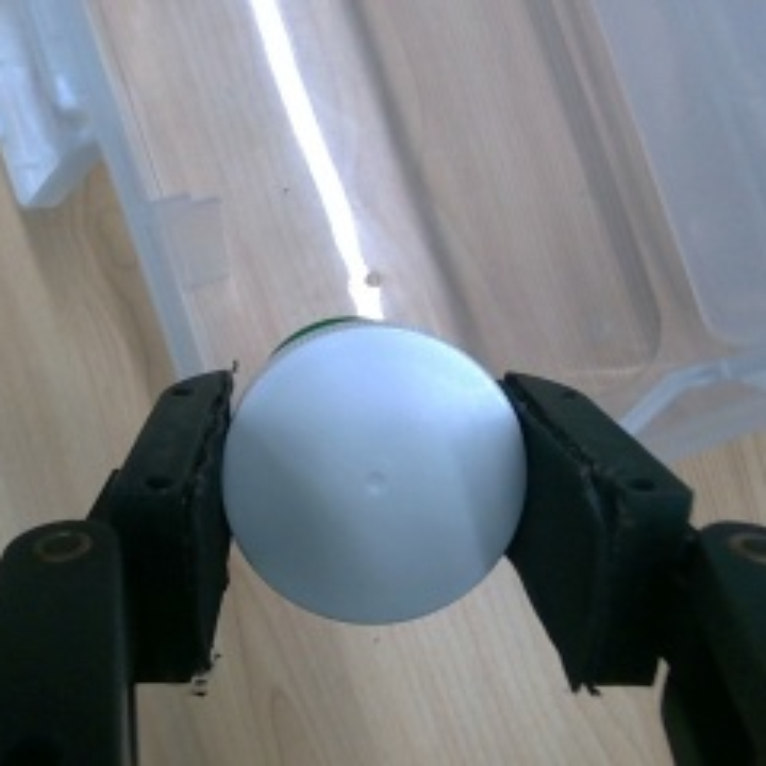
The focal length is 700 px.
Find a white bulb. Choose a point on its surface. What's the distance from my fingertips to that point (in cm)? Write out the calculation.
Where the fingertips would meet: pixel (360, 423), depth ≈ 11.2 cm
White bulb: pixel (375, 461), depth ≈ 8.5 cm
Ahead = object depth - fingertip depth = 8.5 - 11.2 = -2.7 cm
Right of the fingertips ≈ 0.0 cm
Down from the fingertips ≈ 0.3 cm
Total distance = √(ahead² + right² + down²) = √((-2.7)² + 0.0² + 0.3²) = 2.7 cm
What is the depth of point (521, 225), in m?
0.276
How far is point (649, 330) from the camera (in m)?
0.277
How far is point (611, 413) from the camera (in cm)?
27.5
